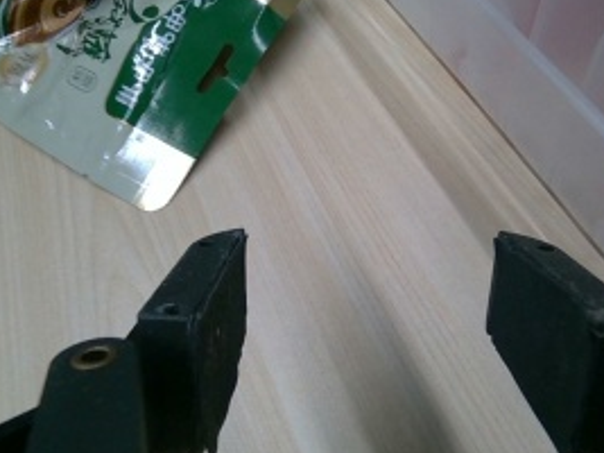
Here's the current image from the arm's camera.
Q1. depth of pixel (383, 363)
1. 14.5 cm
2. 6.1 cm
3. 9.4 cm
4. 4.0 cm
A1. 1

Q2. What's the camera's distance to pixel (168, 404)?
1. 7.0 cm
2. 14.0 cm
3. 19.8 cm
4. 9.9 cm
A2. 1

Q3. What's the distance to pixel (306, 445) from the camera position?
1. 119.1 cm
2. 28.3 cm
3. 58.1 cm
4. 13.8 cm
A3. 4

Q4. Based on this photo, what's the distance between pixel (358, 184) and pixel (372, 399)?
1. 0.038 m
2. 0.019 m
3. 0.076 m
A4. 3

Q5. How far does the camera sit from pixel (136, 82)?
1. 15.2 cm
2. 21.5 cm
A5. 2

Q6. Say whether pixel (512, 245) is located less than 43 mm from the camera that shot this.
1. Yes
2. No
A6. 2

